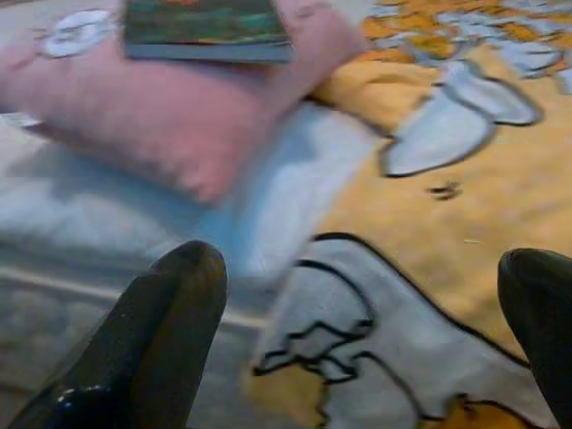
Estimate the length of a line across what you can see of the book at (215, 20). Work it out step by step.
Actual span: about 13.6 cm
Endpoints: (124, 20), (280, 20)
Apparent span = 280 - 124 = 156 px
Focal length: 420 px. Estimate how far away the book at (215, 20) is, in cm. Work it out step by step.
Depth = focal length * actual span / apparent span = 420 * 13.6 / 156 = 36.6 cm
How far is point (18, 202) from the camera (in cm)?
41.7
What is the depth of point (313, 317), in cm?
34.4
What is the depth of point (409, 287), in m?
0.324
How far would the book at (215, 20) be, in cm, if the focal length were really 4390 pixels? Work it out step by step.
Depth = focal length * actual span / apparent span = 4390 * 13.6 / 156 = 382.7 cm
